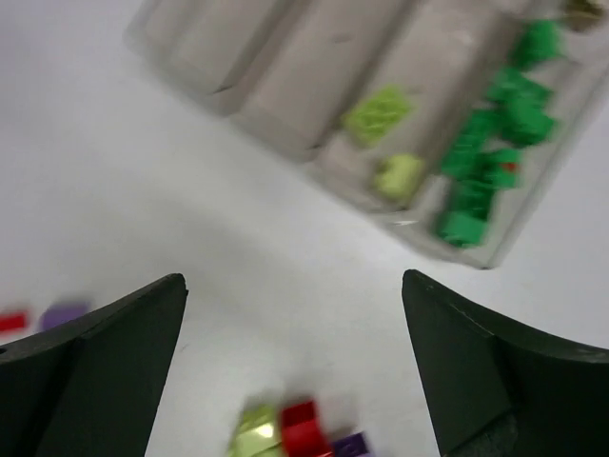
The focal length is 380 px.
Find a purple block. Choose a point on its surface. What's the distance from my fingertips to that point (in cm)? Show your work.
Where the fingertips would meet: pixel (293, 279), depth ≈ 14.9 cm
Purple block: pixel (60, 313), depth ≈ 30.5 cm
Ahead = object depth - fingertip depth = 30.5 - 14.9 = 15.6 cm
Right of the fingertips ≈ -19.6 cm
Down from the fingertips ≈ 4.8 cm
Distance = √(ahead² + right² + down²) = √(15.6² + (-19.6)² + 4.8²) = 25.5 cm
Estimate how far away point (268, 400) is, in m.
0.326
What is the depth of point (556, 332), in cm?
34.3
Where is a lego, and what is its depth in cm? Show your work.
Location: (379, 113)
Edges: (364, 100), (391, 129)
Span in pixels = √((391 - 364)² + (129 - 100)²) = 40 px
True span ≈ 3.2 cm
Depth = focal length × true span / span in pixels = 380 × 3.2 / 40 = 30.4 cm
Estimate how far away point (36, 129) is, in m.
0.312
